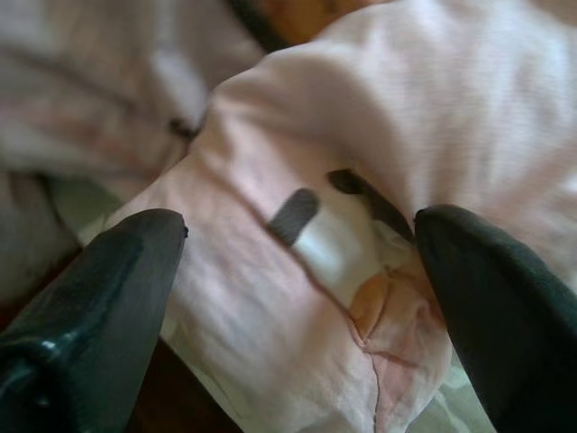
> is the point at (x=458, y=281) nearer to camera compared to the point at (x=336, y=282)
yes
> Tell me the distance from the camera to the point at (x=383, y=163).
98 millimetres
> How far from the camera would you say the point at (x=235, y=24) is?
119 millimetres
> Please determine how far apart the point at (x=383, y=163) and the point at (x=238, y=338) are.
64 millimetres
